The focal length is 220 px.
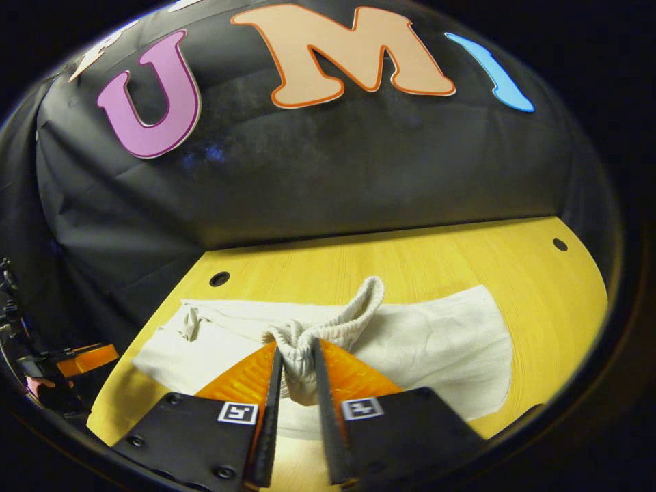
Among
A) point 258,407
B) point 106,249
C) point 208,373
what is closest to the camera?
point 258,407

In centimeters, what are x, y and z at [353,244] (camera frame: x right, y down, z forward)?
(5.9, -0.4, 49.9)

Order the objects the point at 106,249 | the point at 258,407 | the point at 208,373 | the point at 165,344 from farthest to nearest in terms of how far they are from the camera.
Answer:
the point at 106,249
the point at 165,344
the point at 208,373
the point at 258,407

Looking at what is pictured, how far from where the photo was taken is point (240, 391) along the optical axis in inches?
2.77

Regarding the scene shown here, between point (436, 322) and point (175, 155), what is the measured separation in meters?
0.521

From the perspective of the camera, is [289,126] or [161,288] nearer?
[289,126]

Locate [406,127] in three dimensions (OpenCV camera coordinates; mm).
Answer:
(148, -233, 316)

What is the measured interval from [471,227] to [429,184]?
0.193 metres

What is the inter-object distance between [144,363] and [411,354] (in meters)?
0.426

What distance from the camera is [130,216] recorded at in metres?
0.378

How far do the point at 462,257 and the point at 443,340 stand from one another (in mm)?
248

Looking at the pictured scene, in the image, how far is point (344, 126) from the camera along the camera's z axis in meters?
0.318

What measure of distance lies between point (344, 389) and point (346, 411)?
0.069 ft

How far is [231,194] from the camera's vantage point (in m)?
0.396

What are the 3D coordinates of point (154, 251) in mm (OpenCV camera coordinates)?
(-465, 15, 458)

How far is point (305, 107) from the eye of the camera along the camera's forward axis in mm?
289

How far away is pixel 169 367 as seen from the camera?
0.233 m

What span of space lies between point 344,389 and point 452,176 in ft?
1.447

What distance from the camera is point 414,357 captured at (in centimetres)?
19.6

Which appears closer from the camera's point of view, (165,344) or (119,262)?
(165,344)

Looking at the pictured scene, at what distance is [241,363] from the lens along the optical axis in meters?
0.098

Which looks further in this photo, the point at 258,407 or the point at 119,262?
the point at 119,262

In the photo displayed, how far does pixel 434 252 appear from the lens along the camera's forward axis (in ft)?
1.370
